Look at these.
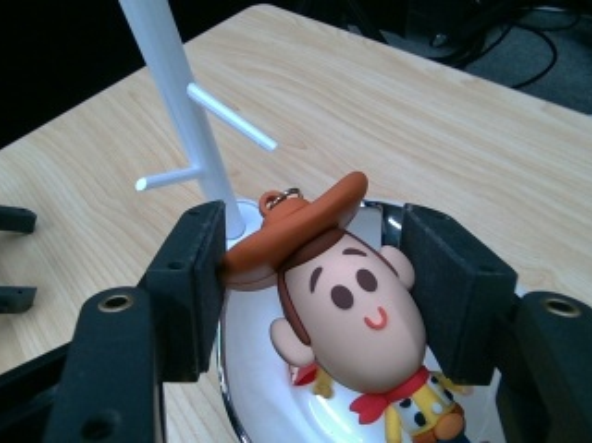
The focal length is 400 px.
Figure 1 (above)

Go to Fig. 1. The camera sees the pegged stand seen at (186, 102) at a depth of 207 mm.
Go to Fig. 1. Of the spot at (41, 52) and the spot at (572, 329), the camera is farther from the spot at (41, 52).
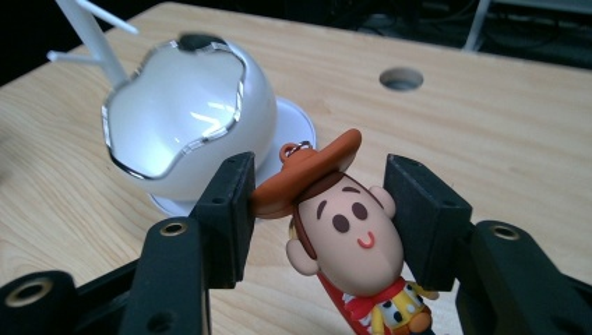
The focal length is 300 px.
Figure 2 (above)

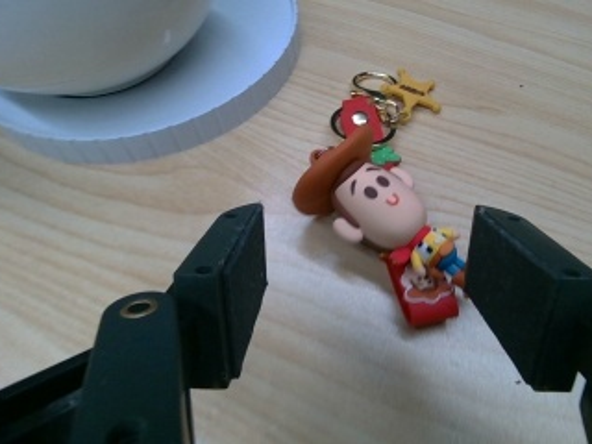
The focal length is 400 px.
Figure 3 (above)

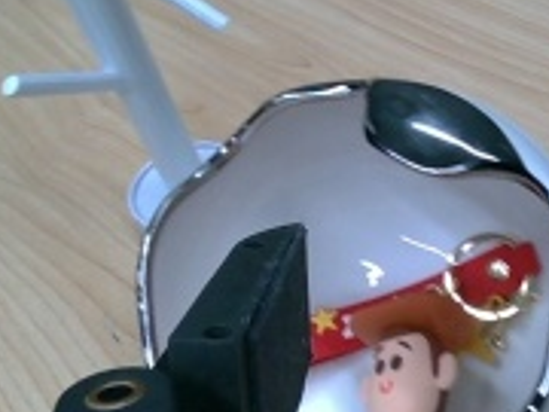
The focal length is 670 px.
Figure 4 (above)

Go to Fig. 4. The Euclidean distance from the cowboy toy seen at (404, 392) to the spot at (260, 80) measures 242 mm.
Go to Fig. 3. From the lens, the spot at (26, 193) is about 182 mm away.
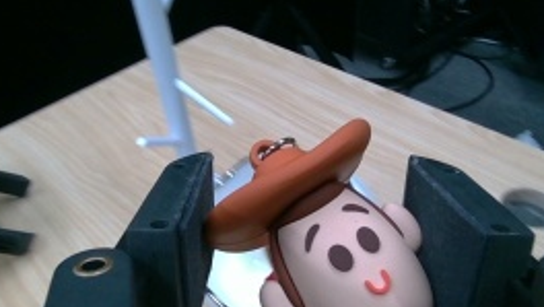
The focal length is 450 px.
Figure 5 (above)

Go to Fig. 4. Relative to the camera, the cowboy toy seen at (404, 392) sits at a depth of 191 mm.
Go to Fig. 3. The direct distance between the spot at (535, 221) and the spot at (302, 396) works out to 113 mm.
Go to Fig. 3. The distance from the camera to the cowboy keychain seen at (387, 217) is 132 mm.
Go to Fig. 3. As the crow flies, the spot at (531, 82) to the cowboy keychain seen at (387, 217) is 129 mm.
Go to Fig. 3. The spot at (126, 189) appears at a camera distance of 178 mm.
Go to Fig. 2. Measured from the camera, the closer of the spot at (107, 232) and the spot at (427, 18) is the spot at (107, 232).
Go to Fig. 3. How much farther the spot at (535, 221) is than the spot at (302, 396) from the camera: 25 mm.
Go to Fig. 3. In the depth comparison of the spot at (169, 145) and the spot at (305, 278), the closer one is the spot at (305, 278).
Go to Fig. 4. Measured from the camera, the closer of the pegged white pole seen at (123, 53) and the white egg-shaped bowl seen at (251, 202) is the white egg-shaped bowl.
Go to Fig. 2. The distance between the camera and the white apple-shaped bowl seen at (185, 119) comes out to 284 mm.
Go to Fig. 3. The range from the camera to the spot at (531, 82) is 193 mm.
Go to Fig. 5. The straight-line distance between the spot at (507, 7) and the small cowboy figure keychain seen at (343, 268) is 1894 mm.
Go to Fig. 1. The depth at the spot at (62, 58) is 603 mm.
